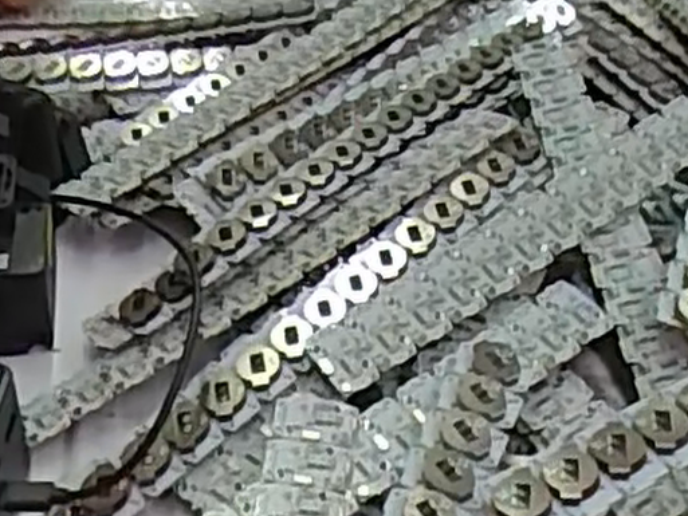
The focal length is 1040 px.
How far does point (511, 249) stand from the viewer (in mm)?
427

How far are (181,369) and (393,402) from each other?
8.5 cm

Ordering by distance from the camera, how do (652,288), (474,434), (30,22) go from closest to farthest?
1. (474,434)
2. (652,288)
3. (30,22)

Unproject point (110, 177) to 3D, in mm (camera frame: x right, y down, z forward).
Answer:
(-112, -39, 499)

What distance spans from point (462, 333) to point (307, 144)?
5.14 inches

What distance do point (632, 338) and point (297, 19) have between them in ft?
0.934

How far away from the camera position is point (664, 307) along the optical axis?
1.314 feet

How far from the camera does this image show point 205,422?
388 millimetres

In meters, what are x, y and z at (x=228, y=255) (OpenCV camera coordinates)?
(-0.049, -0.001, 0.441)

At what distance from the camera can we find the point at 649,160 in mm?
449

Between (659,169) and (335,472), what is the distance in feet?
0.649

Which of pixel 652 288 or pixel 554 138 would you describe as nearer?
pixel 652 288

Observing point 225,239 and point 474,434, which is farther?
point 225,239

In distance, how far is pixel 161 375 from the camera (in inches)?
16.35

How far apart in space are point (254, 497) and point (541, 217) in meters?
0.168

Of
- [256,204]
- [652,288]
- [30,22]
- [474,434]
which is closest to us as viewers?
[474,434]

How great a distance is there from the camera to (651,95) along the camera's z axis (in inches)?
20.37

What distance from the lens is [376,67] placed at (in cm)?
54.9

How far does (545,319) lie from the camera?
411 mm

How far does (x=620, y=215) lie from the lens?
440 millimetres

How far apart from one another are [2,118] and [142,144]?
73 mm

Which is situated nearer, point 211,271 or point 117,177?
point 211,271

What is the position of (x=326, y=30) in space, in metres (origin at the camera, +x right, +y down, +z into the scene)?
(-0.010, -0.128, 0.583)
